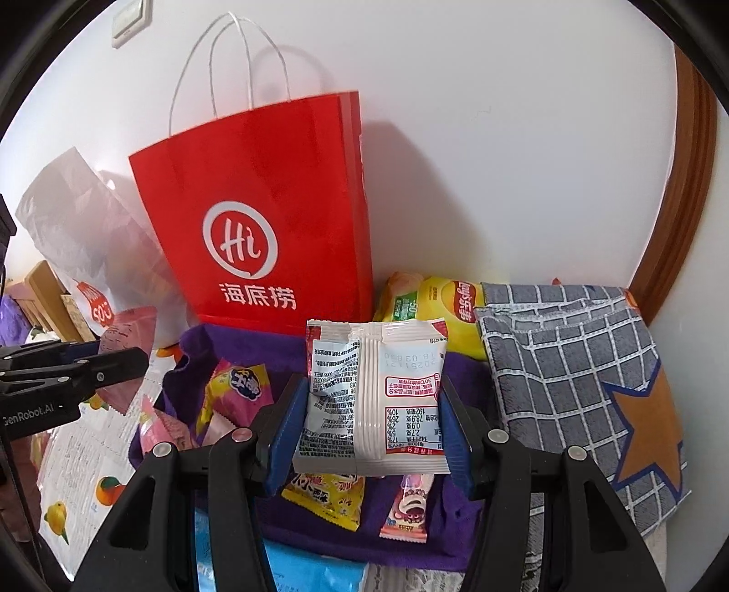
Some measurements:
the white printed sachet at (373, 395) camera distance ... 10.3 centimetres.
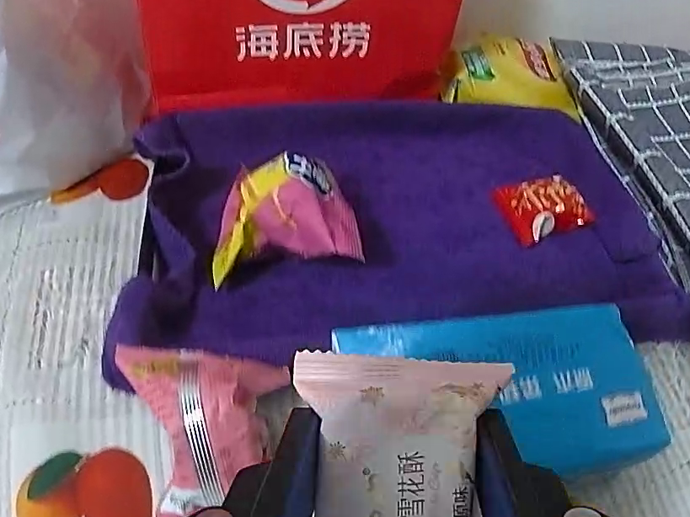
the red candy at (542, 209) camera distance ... 34.9 centimetres.
